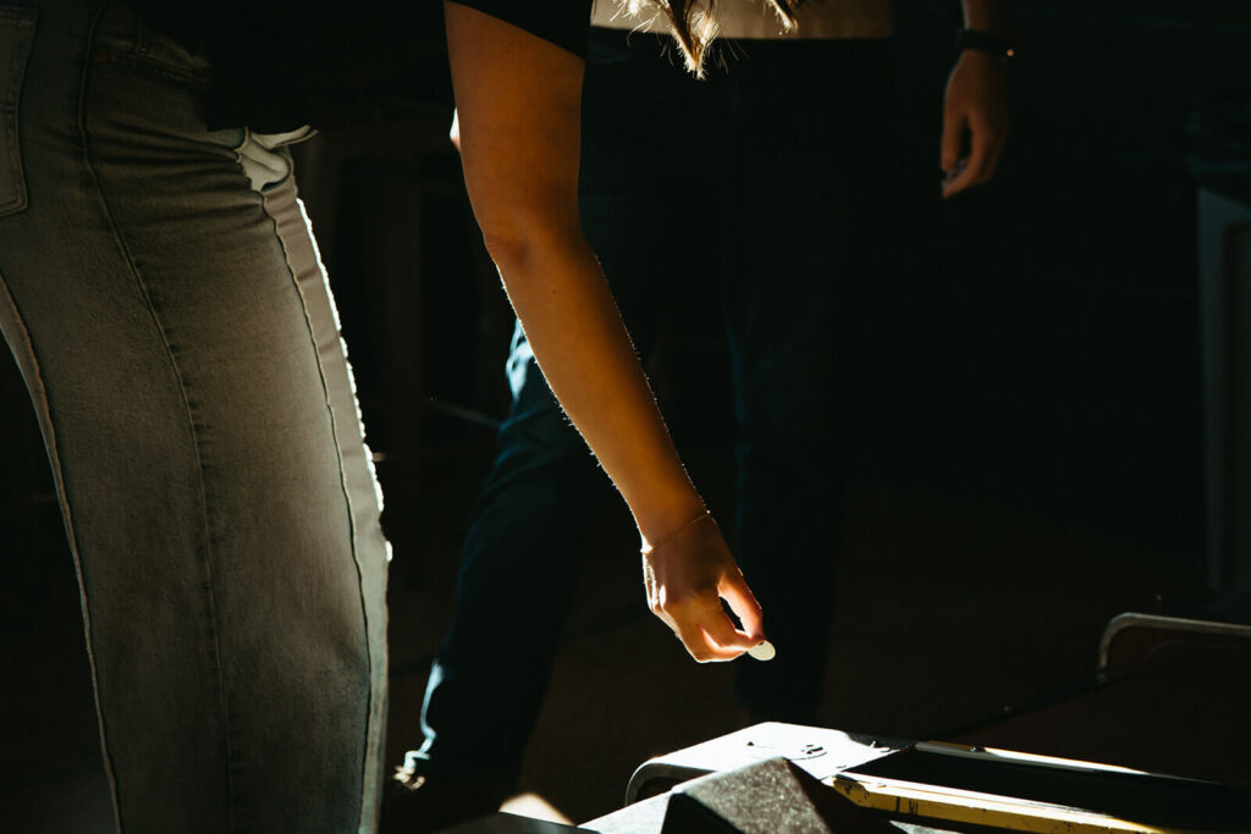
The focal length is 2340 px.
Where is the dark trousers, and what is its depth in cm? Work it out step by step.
Pixel: (786, 318)
Endpoints: (511, 774), (804, 43)
Span in the image = √((804 − 511)² + (774 − 43)²) = 788 px
True span ≈ 80.0 cm
Distance from the camera = focal length × true span / span in the image = 2340 × 80.0 / 788 = 237.6 cm
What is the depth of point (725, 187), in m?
2.399
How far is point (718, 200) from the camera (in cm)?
244.0
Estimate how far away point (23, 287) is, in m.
1.676
